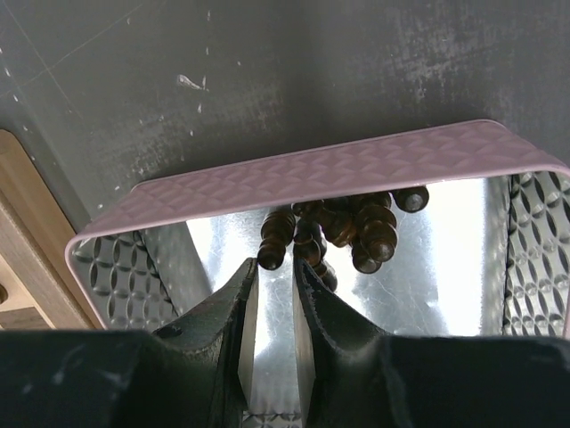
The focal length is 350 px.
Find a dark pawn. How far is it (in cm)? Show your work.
Pixel: (412, 200)
Opposite edges: (396, 202), (428, 197)
Apparent span = √((428 - 396)² + (202 - 197)²) = 32 px
Physical span ≈ 1.1 cm
Distance = focal length × physical span / apparent span = 350 × 1.1 / 32 = 12.0 cm
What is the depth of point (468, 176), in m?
0.094
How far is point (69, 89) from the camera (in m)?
0.150
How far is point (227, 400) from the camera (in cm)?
6.4
